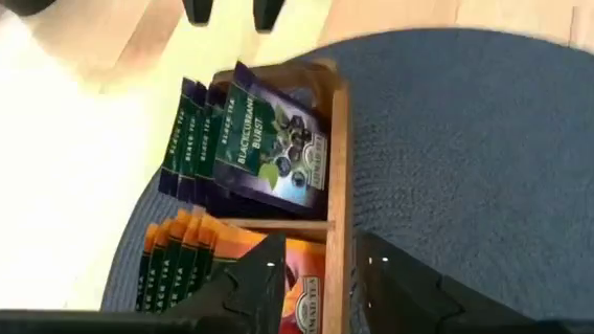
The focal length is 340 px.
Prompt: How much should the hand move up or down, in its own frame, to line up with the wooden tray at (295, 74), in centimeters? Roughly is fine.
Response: up: 5

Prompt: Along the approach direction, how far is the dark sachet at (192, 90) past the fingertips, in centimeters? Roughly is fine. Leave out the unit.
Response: 9

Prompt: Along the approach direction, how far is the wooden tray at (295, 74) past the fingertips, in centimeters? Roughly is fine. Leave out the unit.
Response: 10

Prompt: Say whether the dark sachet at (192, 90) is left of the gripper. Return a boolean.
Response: true

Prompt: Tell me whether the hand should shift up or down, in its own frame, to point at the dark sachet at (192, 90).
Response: up

